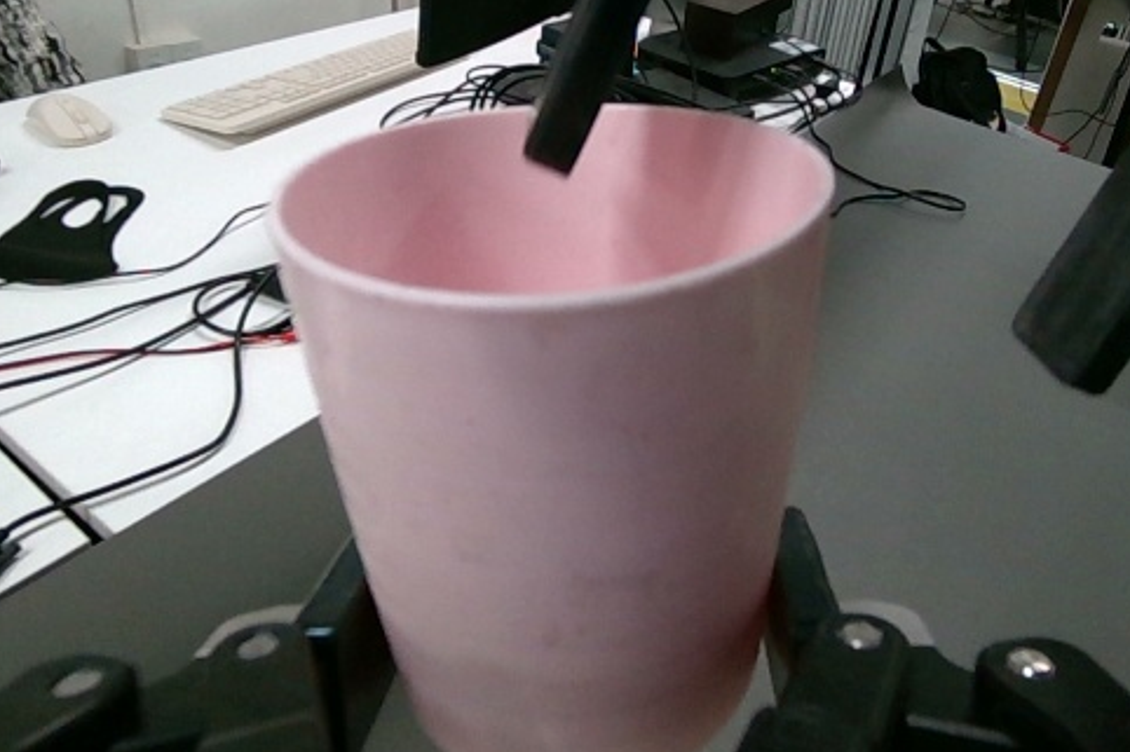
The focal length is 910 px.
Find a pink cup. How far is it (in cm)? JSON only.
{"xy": [561, 361], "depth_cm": 8.0}
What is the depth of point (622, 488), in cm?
8.9
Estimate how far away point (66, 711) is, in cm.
10.0
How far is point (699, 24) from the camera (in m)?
1.286
